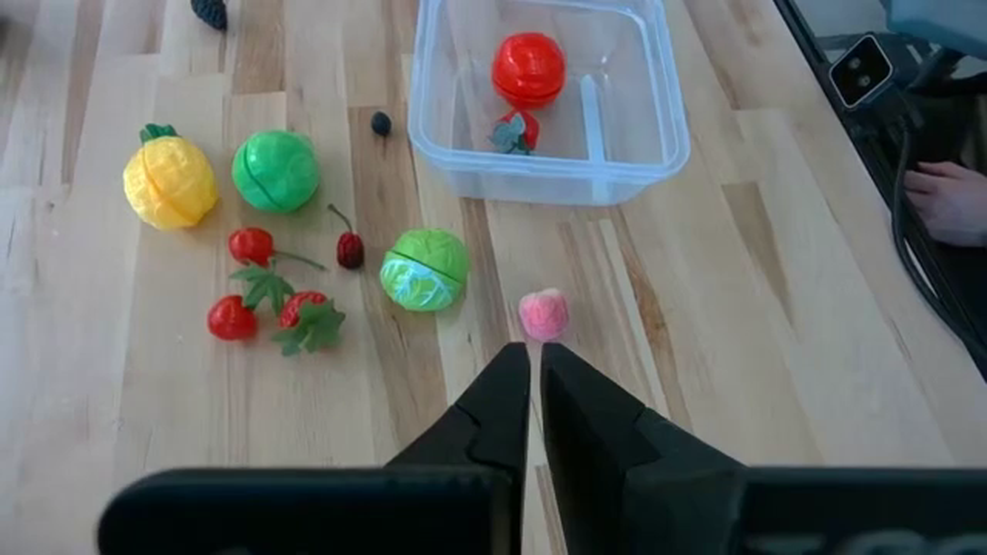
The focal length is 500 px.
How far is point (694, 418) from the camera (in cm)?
30.7
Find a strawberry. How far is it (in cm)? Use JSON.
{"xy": [517, 131], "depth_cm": 35.3}
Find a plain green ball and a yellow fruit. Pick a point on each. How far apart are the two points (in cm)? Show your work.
Plain green ball: pixel (276, 170), depth ≈ 30.1 cm
Yellow fruit: pixel (170, 179), depth ≈ 28.9 cm
Gap in the image plane ≈ 5.8 cm
Depth gap = 30.1 - 28.9 = 1.2 cm
Total distance = sqrt(gap in the image plane^2 + depth gap^2) = sqrt(5.8^2 + 1.2^2) = 5.9 cm
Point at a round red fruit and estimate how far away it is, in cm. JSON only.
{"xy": [526, 68], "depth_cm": 35.6}
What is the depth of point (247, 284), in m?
0.307
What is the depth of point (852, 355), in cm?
33.7
